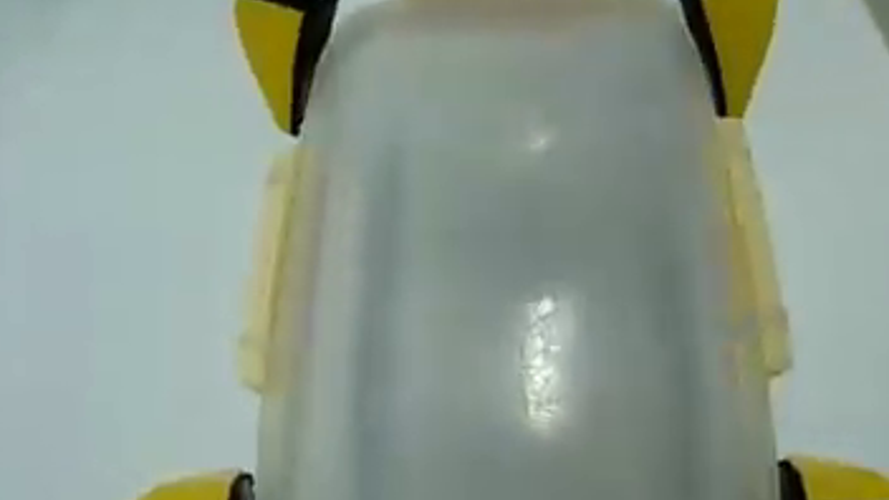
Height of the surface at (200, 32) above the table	0.000 meters.
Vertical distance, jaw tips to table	0.045 meters.
